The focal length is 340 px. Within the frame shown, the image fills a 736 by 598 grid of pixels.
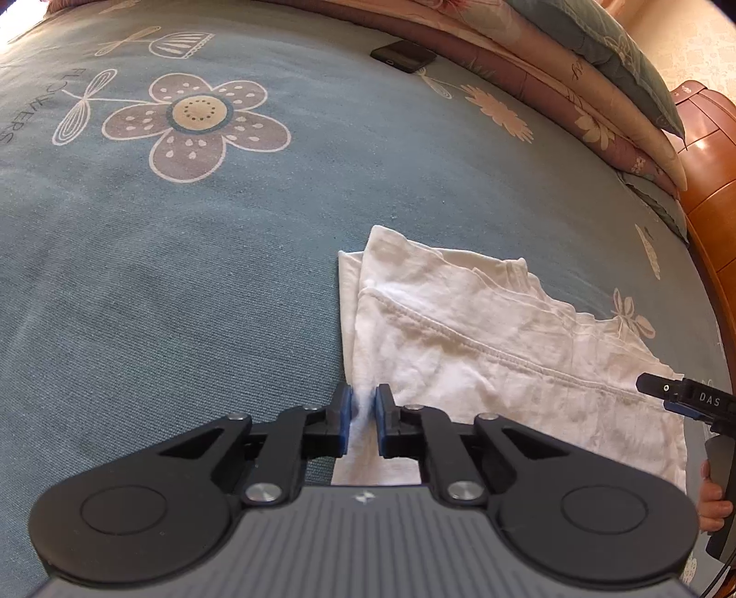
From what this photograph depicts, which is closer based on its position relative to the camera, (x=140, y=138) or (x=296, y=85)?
(x=140, y=138)

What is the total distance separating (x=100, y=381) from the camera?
137 mm

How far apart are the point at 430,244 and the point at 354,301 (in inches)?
3.64

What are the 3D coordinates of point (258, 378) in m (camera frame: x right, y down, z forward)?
(-0.055, 0.035, 0.171)

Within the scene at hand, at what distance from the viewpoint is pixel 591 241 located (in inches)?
15.32

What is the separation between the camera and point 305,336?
191 mm

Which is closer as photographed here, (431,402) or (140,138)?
(431,402)

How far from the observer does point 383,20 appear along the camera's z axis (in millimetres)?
499

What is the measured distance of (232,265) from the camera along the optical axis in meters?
0.194

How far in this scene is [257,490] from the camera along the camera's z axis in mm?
61

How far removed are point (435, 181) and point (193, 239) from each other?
219 mm

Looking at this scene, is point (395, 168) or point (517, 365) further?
point (395, 168)

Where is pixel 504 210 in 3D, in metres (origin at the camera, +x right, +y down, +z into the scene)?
(0.146, -0.105, 0.328)

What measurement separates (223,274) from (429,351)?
5.17 inches

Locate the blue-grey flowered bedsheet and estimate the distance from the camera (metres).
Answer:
(183,275), 0.180 metres

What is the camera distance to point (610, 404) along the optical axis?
0.253 metres

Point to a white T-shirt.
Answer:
[483, 331]

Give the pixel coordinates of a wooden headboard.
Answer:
(709, 193)

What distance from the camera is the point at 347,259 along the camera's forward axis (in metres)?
0.216

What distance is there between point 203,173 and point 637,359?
18.62 inches
